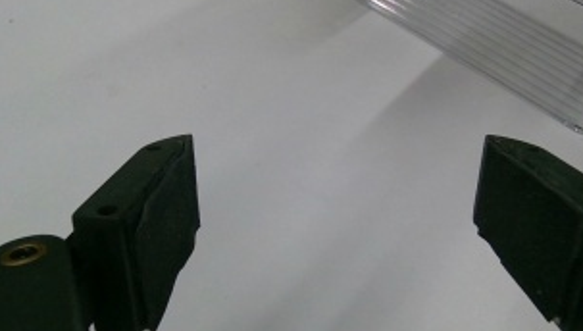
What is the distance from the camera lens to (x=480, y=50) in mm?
297

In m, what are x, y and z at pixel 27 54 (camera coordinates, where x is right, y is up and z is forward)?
(-0.159, 0.067, 0.258)

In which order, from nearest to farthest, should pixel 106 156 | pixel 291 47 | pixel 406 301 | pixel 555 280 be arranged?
pixel 555 280, pixel 406 301, pixel 106 156, pixel 291 47

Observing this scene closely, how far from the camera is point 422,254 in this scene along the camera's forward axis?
0.205 m

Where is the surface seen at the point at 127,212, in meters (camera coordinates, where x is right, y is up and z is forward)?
(-0.027, -0.008, 0.071)

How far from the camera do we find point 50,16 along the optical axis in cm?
27.9

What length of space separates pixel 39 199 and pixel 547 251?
0.698 ft

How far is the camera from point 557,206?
7.6cm

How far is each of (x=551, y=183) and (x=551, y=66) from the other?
0.877ft

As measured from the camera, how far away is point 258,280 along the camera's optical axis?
192mm

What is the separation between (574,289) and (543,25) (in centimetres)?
31.8

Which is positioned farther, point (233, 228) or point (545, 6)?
point (545, 6)

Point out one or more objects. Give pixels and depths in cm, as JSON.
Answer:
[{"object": "tray", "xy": [518, 20], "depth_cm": 32.2}]

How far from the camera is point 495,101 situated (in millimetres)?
272

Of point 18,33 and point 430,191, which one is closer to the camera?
point 430,191

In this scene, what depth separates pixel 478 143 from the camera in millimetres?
250

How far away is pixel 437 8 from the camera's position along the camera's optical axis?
0.320 m
